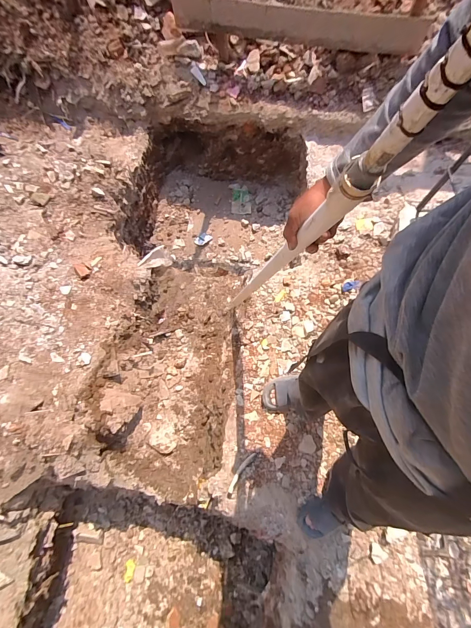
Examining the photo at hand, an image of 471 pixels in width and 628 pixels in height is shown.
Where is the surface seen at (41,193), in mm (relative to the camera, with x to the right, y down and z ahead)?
(-836, -518, 1301)

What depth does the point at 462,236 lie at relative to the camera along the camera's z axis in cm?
24.6

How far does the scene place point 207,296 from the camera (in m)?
1.513

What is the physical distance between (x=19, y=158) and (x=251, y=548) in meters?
2.105

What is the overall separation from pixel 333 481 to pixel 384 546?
230 mm

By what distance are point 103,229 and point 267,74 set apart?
4.039ft

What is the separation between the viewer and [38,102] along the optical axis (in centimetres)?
159.7

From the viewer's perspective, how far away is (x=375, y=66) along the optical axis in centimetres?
154.8

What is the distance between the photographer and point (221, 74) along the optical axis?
1.626m

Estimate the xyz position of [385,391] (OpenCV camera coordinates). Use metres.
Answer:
(0.160, 0.083, 0.322)

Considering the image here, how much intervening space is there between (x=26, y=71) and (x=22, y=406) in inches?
64.29

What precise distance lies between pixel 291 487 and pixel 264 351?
48.1 cm

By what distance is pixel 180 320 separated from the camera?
4.781ft

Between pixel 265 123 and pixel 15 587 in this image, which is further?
pixel 265 123

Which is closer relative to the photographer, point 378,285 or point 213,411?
point 378,285

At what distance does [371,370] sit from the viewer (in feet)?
1.136

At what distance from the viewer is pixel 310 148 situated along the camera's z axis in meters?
1.726

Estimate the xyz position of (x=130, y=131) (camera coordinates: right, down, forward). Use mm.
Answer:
(-593, -1033, 1704)

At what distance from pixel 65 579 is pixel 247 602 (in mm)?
830

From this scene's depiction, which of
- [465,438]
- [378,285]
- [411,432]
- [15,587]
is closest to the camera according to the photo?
[465,438]

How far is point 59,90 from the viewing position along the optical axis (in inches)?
61.94

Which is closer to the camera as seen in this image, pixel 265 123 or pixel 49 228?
pixel 49 228

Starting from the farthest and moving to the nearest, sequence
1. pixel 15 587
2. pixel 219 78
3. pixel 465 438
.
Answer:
pixel 219 78
pixel 15 587
pixel 465 438
